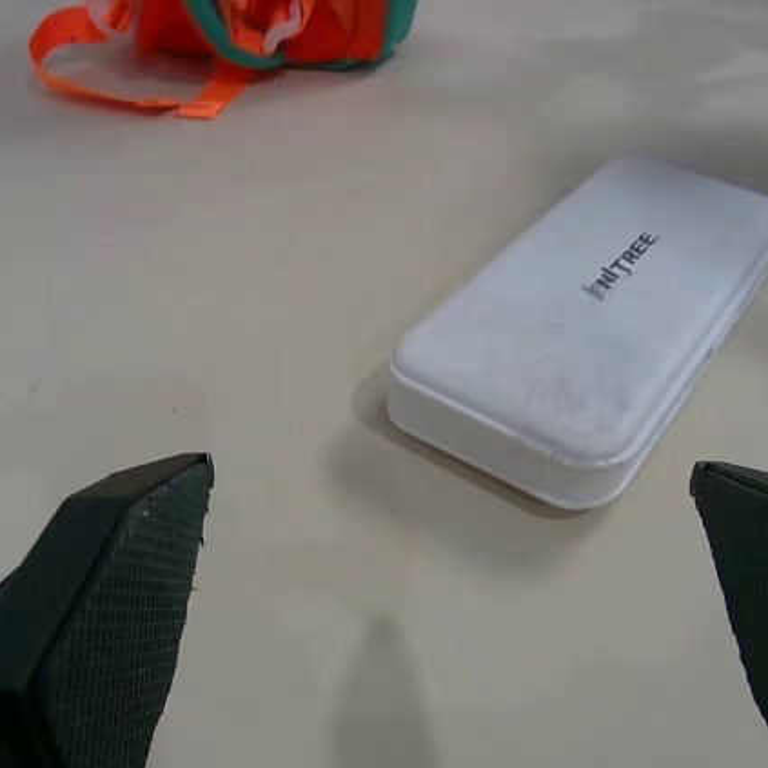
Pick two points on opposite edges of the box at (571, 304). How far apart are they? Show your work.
Real span ≈ 7.6 cm
Endpoints: (497, 256), (693, 384)
Apparent span = sqrt((693 - 497)^2 + (384 - 256)^2) = 234 px
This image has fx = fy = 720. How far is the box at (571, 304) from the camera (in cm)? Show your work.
Distance from the camera = focal length * real span / apparent span = 720 * 7.6 / 234 = 23.4 cm
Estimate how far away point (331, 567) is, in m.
0.187
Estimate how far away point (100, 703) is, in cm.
6.7
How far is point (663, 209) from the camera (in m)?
0.263
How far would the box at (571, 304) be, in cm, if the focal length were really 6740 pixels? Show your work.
Distance from the camera = focal length * real span / apparent span = 6740 * 7.6 / 234 = 218.9 cm
